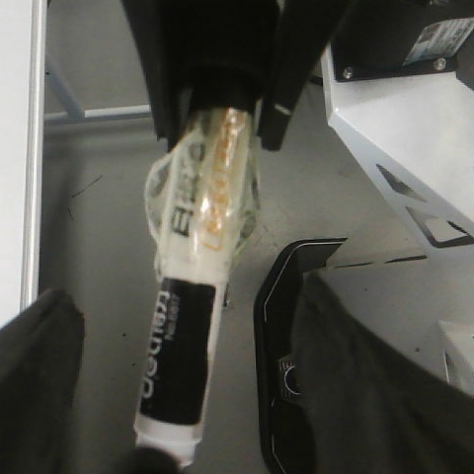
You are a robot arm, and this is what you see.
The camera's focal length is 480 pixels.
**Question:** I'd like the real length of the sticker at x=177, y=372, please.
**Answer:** 3 centimetres

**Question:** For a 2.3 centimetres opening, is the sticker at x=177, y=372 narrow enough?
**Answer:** Yes

